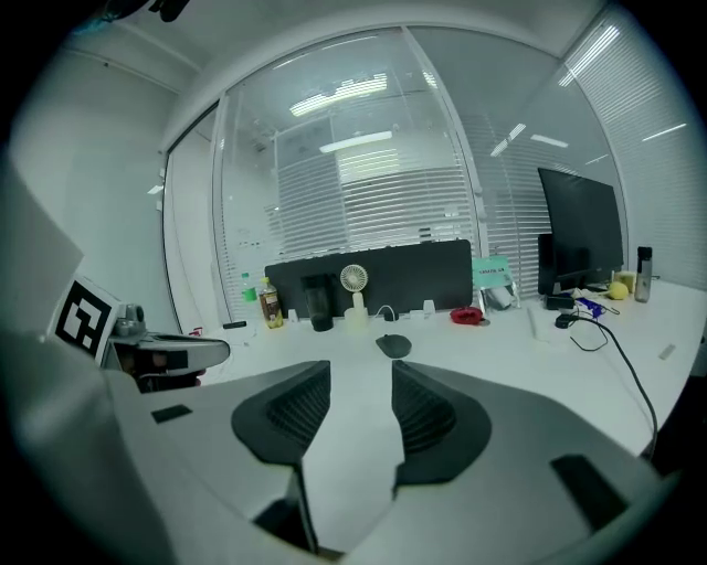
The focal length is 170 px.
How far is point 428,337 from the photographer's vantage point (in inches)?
16.77

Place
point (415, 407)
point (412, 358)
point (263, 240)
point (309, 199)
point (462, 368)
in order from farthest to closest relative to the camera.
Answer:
1. point (263, 240)
2. point (309, 199)
3. point (412, 358)
4. point (462, 368)
5. point (415, 407)

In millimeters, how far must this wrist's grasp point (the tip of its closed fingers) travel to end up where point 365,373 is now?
260

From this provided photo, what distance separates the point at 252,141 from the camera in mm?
668

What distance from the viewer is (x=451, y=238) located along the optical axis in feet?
1.828

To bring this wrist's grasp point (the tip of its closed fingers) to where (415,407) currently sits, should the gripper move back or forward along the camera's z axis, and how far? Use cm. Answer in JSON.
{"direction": "back", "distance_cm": 2.9}

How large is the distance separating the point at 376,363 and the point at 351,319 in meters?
0.197

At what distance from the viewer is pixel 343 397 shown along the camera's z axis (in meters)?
0.263

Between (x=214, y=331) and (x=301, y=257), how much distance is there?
552 mm

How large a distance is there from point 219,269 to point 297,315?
55.2 cm

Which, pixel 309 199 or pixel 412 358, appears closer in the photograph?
pixel 412 358

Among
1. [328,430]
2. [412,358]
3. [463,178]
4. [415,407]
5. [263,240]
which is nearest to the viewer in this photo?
[415,407]

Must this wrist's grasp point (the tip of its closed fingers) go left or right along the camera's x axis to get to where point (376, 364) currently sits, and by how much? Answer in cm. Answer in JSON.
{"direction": "right", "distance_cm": 5.0}

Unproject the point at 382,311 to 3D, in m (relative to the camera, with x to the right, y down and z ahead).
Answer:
(0.093, 0.110, 0.593)

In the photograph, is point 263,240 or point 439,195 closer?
point 439,195

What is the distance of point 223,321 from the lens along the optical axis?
0.793 m

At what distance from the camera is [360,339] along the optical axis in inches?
18.70

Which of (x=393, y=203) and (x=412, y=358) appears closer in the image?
(x=412, y=358)

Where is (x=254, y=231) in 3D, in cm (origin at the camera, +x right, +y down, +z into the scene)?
(-50.5, -24.8, 73.3)

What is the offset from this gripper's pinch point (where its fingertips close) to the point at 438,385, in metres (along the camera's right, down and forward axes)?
(0.046, -0.002, -0.038)

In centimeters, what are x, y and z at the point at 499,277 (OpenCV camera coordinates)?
(49.4, -1.3, 47.6)

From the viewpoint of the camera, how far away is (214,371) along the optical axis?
1.125 ft

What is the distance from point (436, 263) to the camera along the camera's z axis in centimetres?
52.1

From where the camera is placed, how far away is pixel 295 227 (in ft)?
2.242

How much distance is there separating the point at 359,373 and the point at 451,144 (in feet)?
2.740

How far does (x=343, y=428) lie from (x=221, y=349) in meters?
0.201

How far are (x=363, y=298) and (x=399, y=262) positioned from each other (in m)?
0.179
